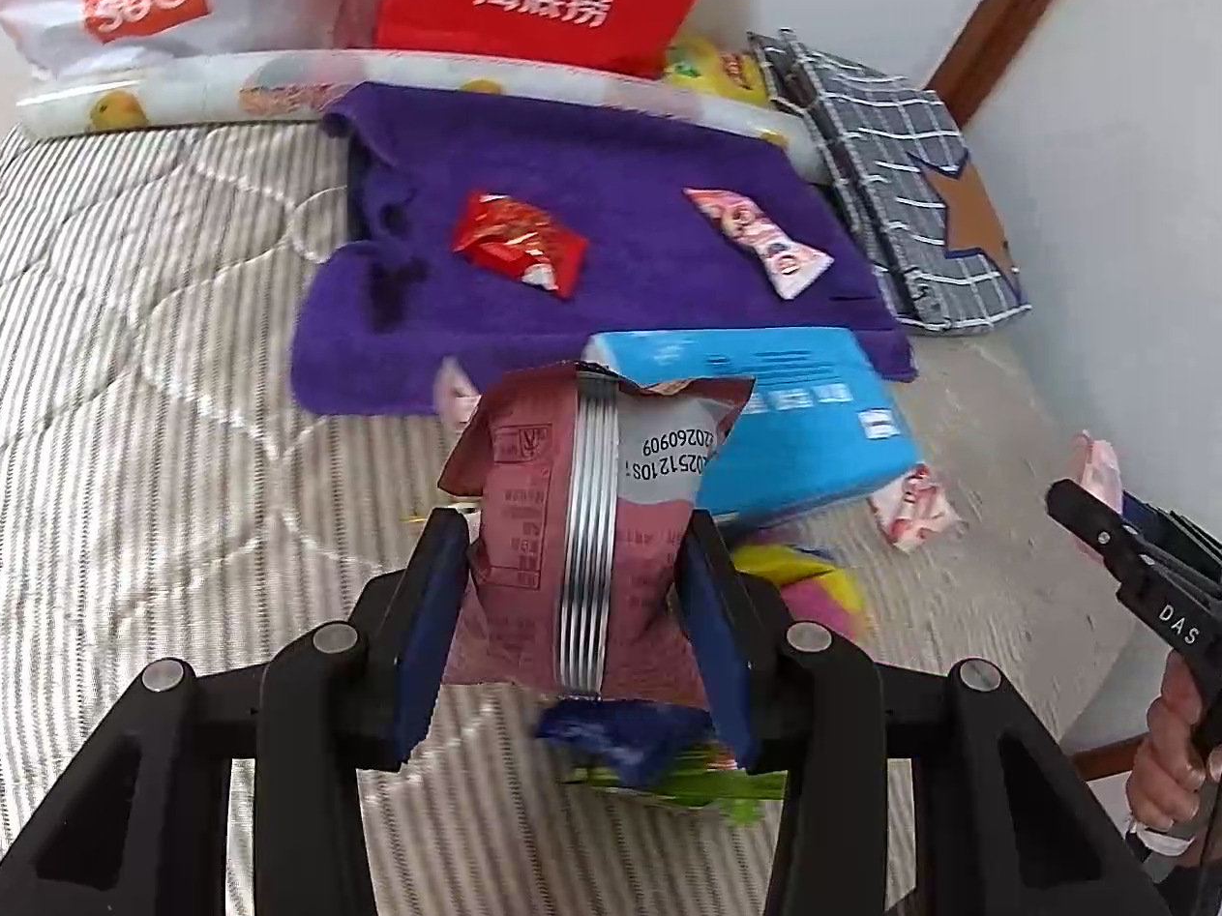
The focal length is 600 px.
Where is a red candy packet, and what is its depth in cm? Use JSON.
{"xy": [519, 240], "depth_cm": 30.0}
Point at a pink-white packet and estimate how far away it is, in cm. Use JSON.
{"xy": [760, 240], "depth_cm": 36.6}
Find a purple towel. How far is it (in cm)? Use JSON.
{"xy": [629, 243], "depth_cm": 36.1}
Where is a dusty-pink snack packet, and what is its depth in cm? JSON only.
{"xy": [580, 533], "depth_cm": 9.6}
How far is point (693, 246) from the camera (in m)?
0.38
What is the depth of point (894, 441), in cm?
25.7
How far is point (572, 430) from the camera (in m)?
0.10
